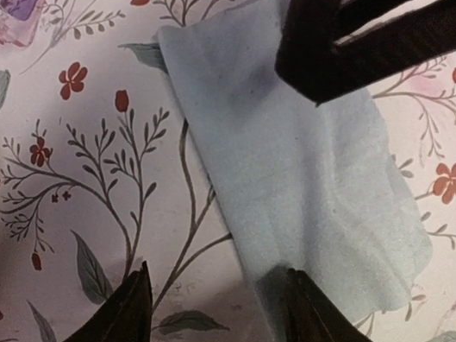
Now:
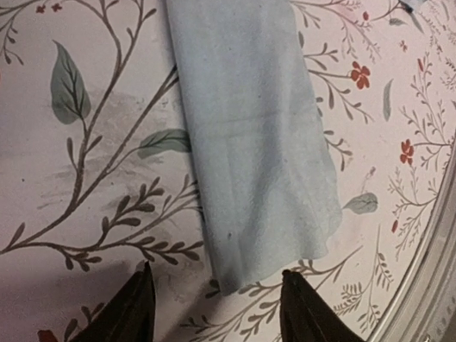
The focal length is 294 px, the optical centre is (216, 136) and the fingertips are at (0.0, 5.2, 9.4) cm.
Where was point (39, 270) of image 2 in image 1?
out of view
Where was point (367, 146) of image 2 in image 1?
[451, 278]
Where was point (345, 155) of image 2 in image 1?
[414, 301]
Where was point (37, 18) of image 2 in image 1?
[54, 208]
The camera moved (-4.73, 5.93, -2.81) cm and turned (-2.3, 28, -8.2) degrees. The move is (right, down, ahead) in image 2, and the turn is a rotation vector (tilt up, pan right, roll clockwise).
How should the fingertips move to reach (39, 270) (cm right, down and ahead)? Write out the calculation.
Match in image 1: out of view, so can't triangulate
Depth by eye ≈ 8.4 cm
Right of the camera ≈ -6.3 cm
Down from the camera ≈ 4.7 cm
From the fingertips = (right, down, depth) − fingertips = (-6.3, 4.7, 8.4) − (0.0, 5.2, 9.4) = (-6.3, -0.5, -1.0) cm
Between the fingers? no
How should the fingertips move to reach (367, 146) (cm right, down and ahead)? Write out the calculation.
Match in image 1: (451, 278)
Lens distortion: too large to triangulate
Depth by eye ≈ 15.0 cm
Right of the camera ≈ 8.5 cm
Down from the camera ≈ 0.6 cm
From the fingertips = (right, down, depth) − fingertips = (8.5, 0.6, 15.0) − (0.0, 5.2, 9.4) = (8.5, -4.6, 5.6) cm
Between the fingers? no
